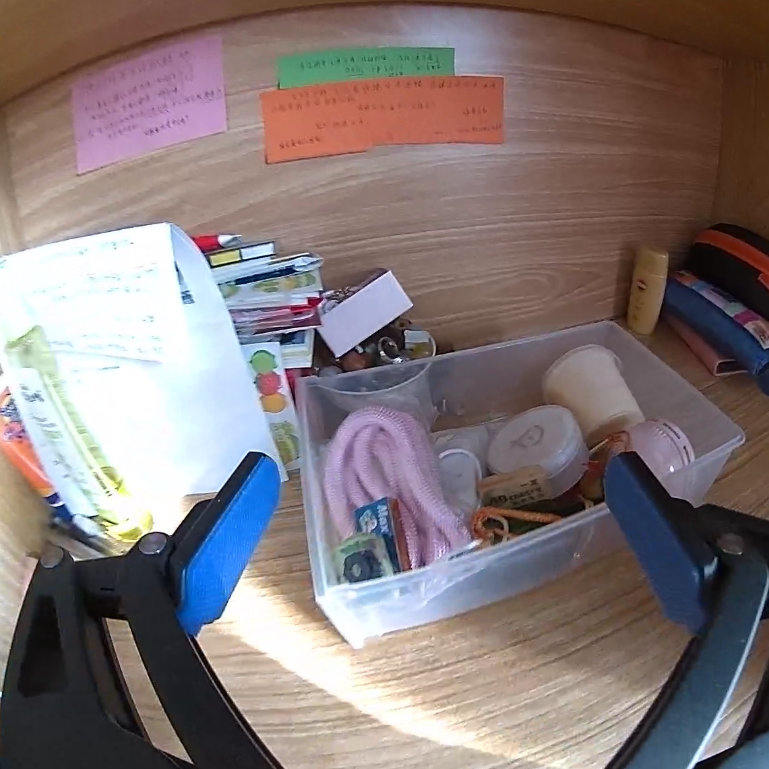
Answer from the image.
A robot ignoring depth compares the image sizes of the cream cup and the yellow bottle at column 649, row 290. Would it underestimate or overestimate the true size of the yellow bottle at column 649, row 290 relative to the cream cup? -> underestimate
Does a rightward nudge carry the bin stand white papers at column 127, row 344 toward the centre or away from the centre of the image? -> toward the centre
Sorting objects by depth in ascending order, with depth measured from the camera, which comes first, the cream cup or the yellow bottle at column 649, row 290? -> the cream cup
